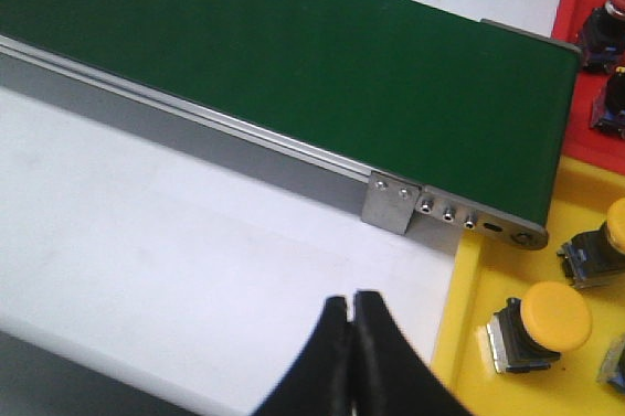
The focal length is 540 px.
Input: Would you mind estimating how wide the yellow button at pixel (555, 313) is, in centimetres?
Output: It's about 3.6 cm across.
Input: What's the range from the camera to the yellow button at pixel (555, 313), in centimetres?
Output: Close to 29.2 cm.
